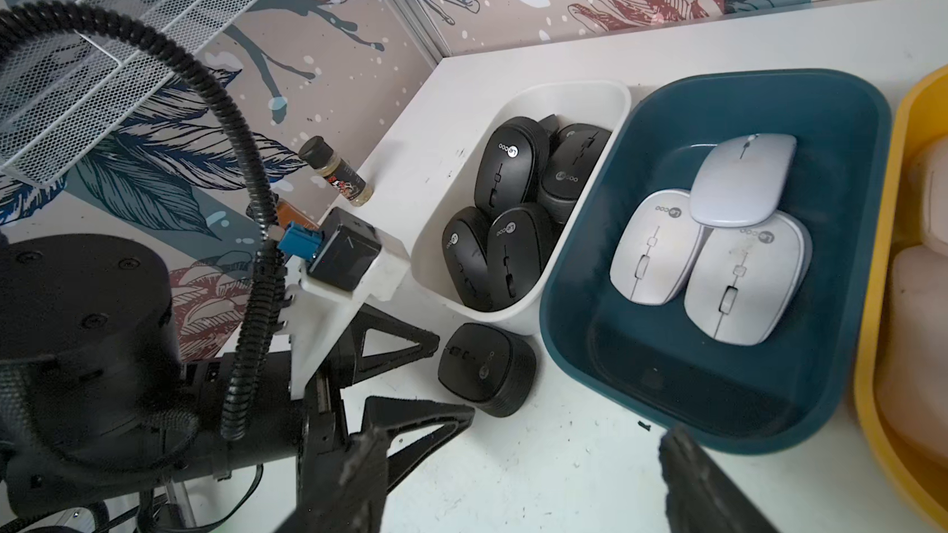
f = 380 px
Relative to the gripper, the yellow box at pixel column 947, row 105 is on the right.
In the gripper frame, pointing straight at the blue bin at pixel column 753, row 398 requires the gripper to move down.
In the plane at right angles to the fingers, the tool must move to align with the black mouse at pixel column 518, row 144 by 0.8 centimetres to the left and 0.2 centimetres up.
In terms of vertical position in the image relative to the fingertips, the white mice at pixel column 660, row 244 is further up.
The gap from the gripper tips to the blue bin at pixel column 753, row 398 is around 19.6 centimetres.
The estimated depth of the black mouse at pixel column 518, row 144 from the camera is 34.1 centimetres.
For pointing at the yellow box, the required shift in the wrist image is up.
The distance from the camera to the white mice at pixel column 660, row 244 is 28.2 centimetres.
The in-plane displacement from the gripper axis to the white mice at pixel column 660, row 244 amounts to 9.9 centimetres to the right and 4.6 centimetres down.
